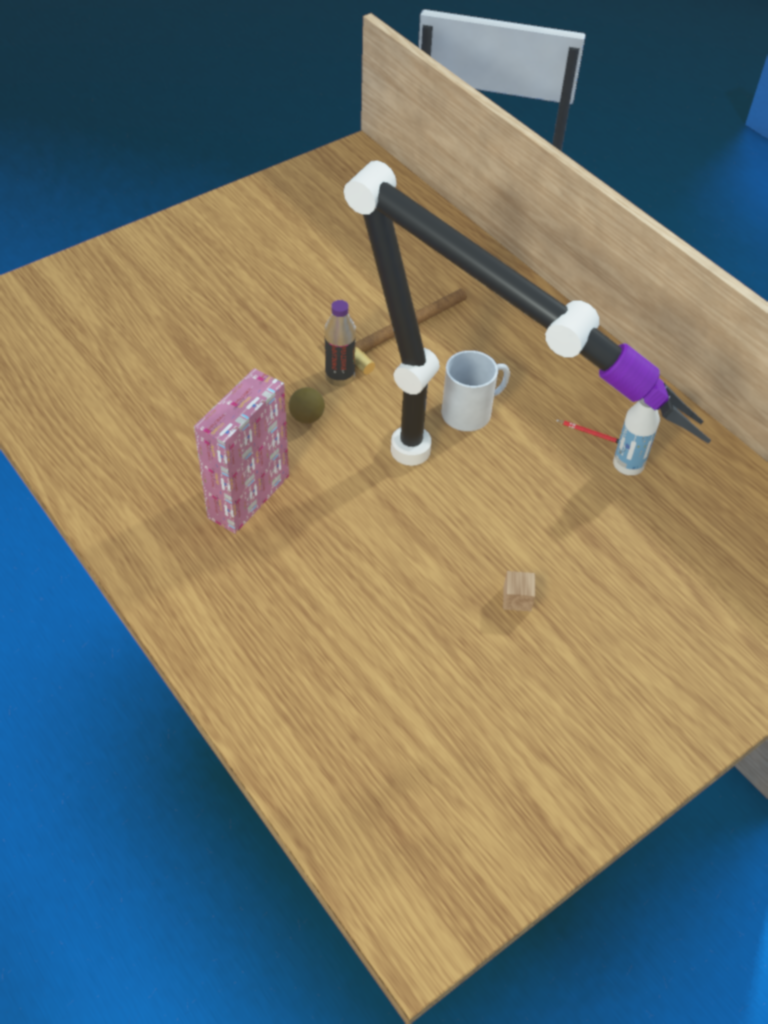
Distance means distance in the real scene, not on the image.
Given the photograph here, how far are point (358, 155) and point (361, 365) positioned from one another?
681 mm

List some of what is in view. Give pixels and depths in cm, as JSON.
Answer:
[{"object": "mug", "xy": [470, 400], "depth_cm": 195.2}, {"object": "bottle", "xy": [340, 345], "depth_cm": 199.2}]

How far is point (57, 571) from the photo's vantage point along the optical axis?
2.815 m

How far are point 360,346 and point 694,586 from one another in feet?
2.457

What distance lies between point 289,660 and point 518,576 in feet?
1.244

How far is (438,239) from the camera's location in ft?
5.107

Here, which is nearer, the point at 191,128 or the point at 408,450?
the point at 408,450

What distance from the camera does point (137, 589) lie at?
1.784 metres

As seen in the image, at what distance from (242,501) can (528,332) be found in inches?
27.58

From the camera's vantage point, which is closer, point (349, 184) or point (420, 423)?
point (349, 184)

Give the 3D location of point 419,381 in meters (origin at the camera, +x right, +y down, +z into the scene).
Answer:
(0.056, -0.207, 1.793)

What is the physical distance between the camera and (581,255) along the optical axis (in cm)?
215.6

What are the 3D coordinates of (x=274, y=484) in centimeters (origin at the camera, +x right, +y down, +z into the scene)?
(-18.4, -4.6, 189.9)

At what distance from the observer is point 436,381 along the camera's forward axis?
6.851 ft

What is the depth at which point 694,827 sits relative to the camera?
8.051ft

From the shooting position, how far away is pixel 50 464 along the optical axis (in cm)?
193.6

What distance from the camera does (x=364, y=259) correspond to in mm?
2295
